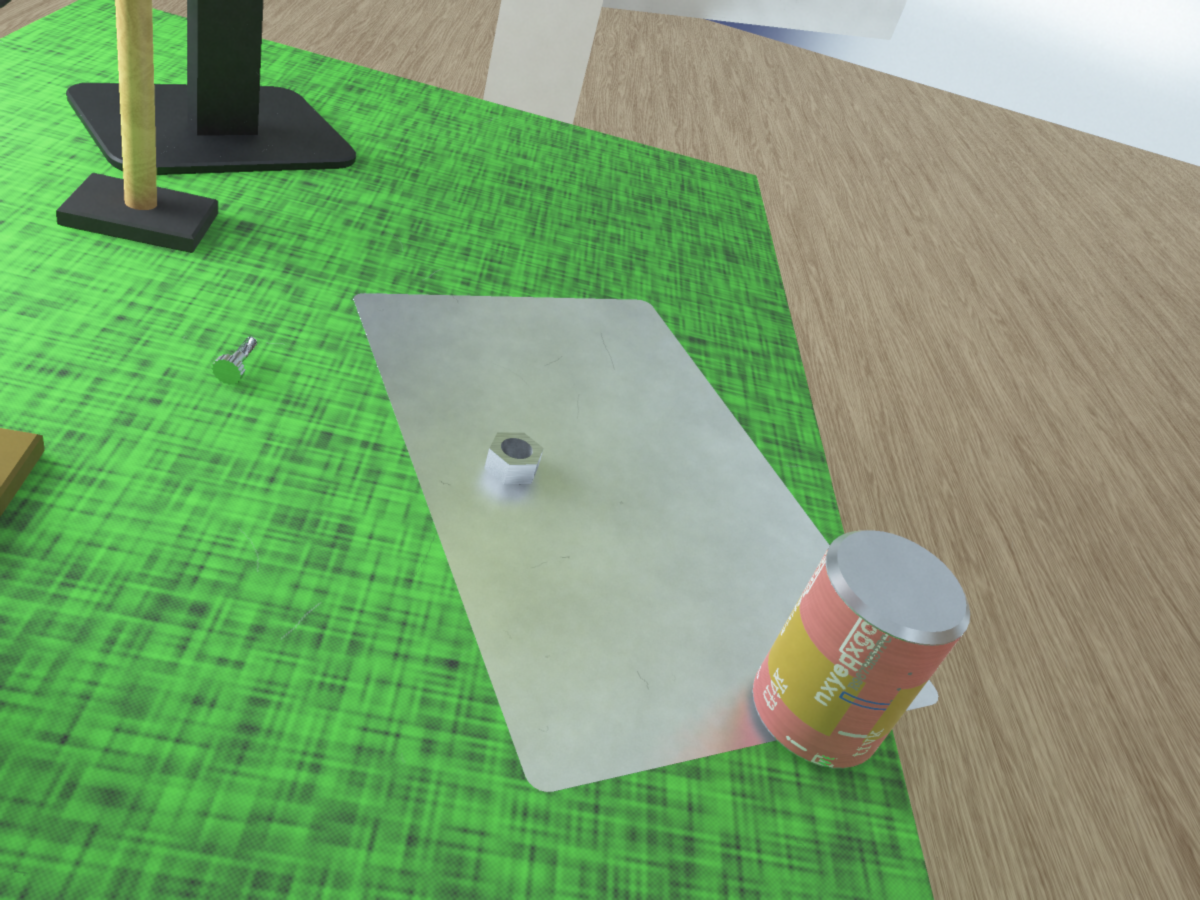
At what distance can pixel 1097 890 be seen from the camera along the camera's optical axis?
1287 mm

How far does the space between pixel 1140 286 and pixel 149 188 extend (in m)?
3.386

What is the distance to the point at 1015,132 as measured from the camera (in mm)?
4529

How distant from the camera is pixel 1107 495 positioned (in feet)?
6.925

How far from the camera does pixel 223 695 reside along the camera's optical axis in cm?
44.3

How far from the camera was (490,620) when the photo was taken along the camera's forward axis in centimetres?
51.9

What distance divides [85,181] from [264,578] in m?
0.420

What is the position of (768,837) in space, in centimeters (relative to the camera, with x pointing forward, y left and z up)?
(46.0, -8.2, -18.7)

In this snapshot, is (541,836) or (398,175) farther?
(398,175)

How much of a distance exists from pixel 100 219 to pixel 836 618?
595 millimetres

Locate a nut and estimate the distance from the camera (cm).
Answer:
[513,458], 60.4 cm

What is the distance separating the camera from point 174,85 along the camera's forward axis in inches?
36.20

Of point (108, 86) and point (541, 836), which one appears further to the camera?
point (108, 86)

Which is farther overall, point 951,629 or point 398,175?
point 398,175

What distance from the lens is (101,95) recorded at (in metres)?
0.863

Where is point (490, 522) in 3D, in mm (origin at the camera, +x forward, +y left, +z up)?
(579, 67, -44)

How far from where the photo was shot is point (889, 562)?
0.469 metres

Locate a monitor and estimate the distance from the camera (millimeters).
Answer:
[219, 106], 846 millimeters

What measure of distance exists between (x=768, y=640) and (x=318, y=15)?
10.727 ft
